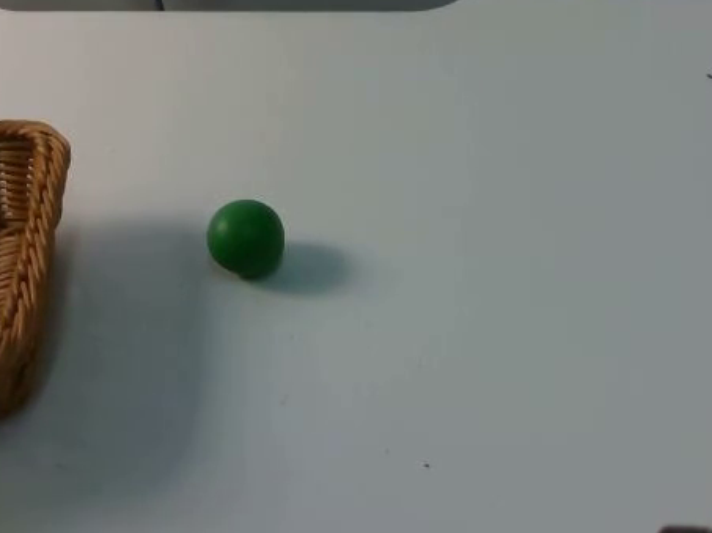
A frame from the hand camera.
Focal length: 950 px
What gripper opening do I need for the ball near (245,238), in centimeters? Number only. 4
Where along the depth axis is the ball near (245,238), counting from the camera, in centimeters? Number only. 53
